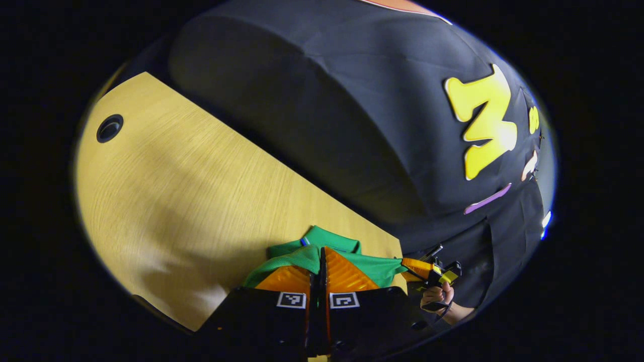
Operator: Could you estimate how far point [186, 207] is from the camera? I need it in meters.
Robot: 0.12m
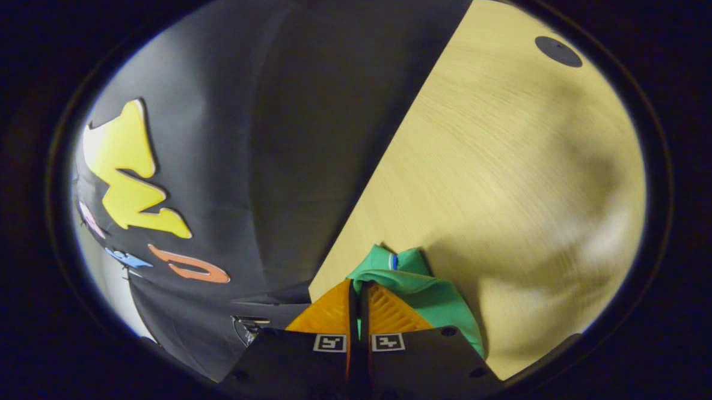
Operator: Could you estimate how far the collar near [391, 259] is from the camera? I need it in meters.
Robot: 0.22m
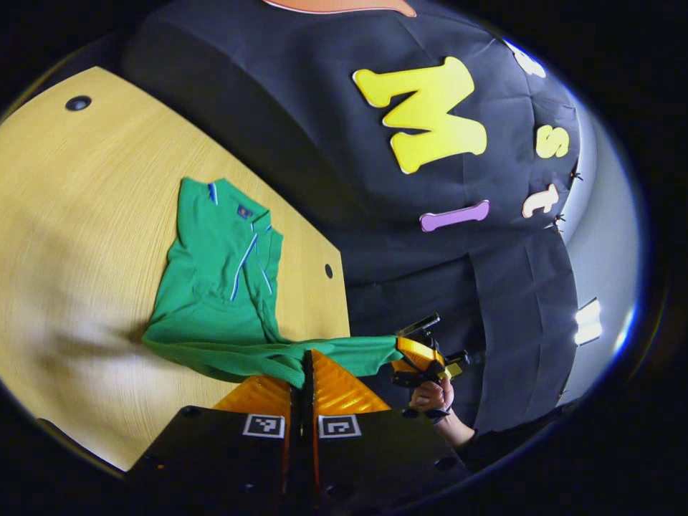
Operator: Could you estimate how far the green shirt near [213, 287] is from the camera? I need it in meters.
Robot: 0.29m
